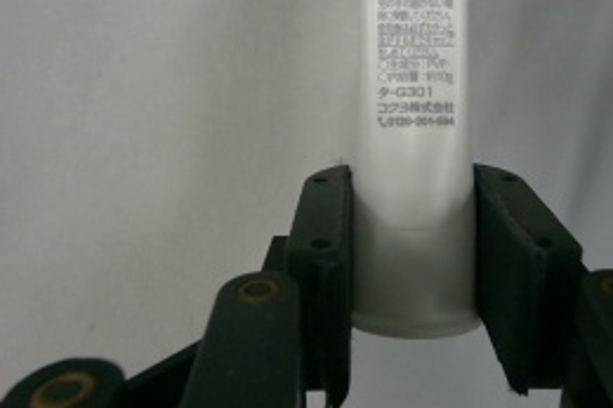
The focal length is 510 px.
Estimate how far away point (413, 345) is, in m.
0.15
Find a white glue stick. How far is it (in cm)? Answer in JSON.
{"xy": [413, 201], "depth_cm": 7.9}
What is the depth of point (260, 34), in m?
0.15
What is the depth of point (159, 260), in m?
0.14
